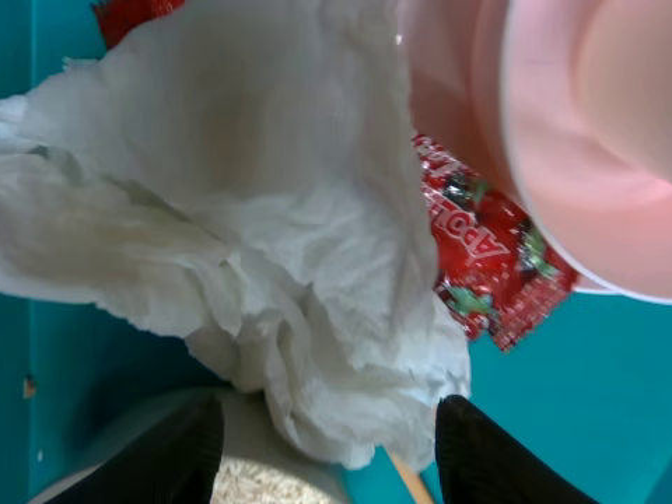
**Would swinging the camera left bring the white napkin at (185, 189) closer to the middle of the image?**
yes

**Were the white napkin at (185, 189) exchanged with an item placed at the very middle of the picture, in which direction, left or right, would the white napkin at (185, 189) be carried?**
right

